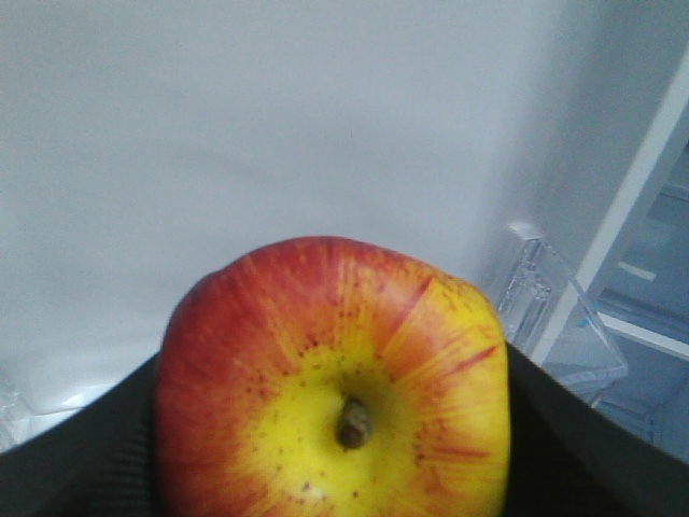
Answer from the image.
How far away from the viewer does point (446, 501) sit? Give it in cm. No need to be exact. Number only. 8
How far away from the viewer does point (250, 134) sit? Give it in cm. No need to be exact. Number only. 22
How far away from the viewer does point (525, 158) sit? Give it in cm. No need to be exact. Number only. 25
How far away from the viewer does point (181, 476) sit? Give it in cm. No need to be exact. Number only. 7
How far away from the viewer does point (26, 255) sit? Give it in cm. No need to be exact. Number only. 24
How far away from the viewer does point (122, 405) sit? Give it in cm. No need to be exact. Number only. 8
